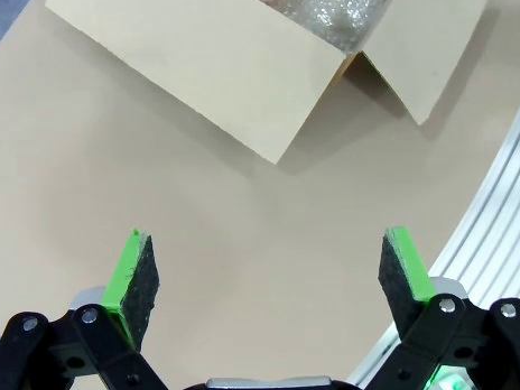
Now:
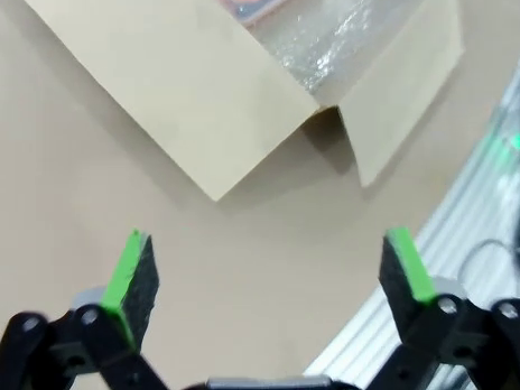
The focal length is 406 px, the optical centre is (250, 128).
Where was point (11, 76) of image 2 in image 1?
[79, 93]
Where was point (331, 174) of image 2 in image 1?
[389, 119]
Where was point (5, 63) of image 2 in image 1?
[71, 83]
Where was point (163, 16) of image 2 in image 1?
[188, 9]
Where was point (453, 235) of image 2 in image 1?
out of view
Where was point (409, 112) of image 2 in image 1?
[451, 43]
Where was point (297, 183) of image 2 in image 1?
[355, 134]
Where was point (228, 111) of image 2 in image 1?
[265, 79]
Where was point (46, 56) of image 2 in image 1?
[105, 69]
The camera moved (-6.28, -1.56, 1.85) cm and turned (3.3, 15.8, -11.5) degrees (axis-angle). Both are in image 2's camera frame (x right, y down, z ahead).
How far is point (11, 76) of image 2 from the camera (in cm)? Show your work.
Same point in image 1: (79, 93)
Lens distortion: too large to triangulate
Depth ≈ 36.4 cm
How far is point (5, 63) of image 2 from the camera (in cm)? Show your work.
Same point in image 1: (71, 83)
Lens distortion: too large to triangulate
Depth ≈ 36.4 cm
